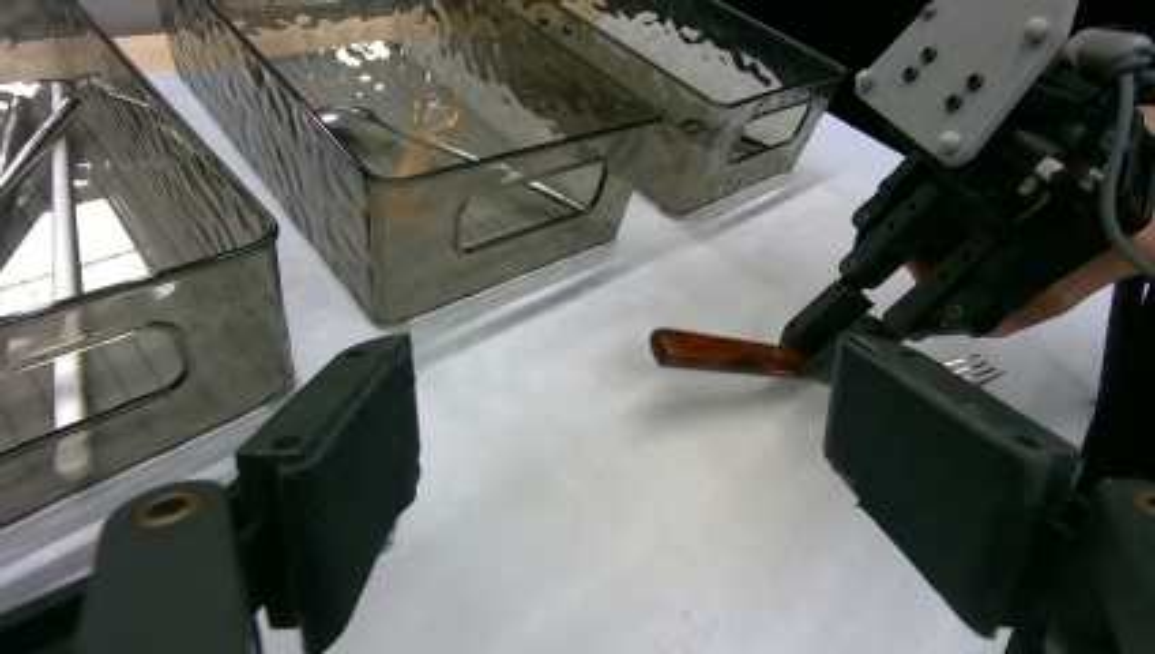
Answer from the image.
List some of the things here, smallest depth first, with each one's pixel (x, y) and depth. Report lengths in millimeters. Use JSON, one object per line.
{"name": "gray transparent plastic bin", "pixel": [143, 314], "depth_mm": 158}
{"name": "silver metal utensil", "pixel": [74, 453], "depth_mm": 172}
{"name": "gray transparent plastic bin", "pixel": [739, 102], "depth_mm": 321}
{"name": "silver metal utensil", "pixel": [973, 369], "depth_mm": 328}
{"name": "metal spoon", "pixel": [341, 115], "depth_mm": 343}
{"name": "gray transparent plastic bin", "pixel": [434, 153], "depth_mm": 344}

